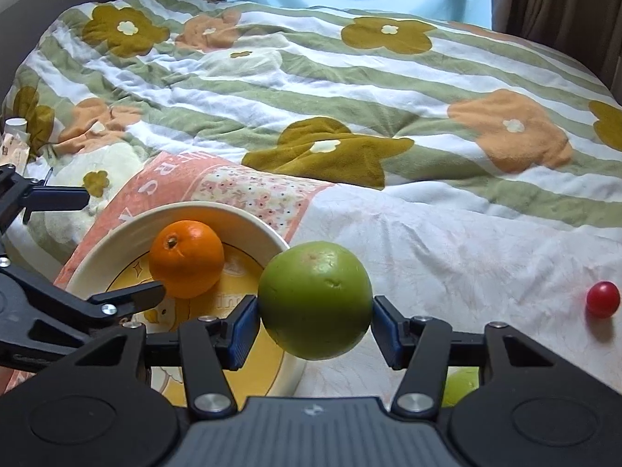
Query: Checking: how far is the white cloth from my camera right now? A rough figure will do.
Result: Approx. 26 centimeters
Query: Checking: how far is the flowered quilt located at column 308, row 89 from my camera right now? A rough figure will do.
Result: Approx. 74 centimeters
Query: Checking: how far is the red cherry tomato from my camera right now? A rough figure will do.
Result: Approx. 20 centimeters
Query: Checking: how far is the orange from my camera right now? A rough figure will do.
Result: Approx. 22 centimeters
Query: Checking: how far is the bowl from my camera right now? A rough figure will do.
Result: Approx. 24 centimeters
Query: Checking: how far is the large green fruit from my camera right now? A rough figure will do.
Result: Approx. 12 centimeters
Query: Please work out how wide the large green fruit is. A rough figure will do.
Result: Approx. 4 centimeters
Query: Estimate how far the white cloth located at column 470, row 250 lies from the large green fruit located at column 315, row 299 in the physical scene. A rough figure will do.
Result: Approx. 19 centimeters
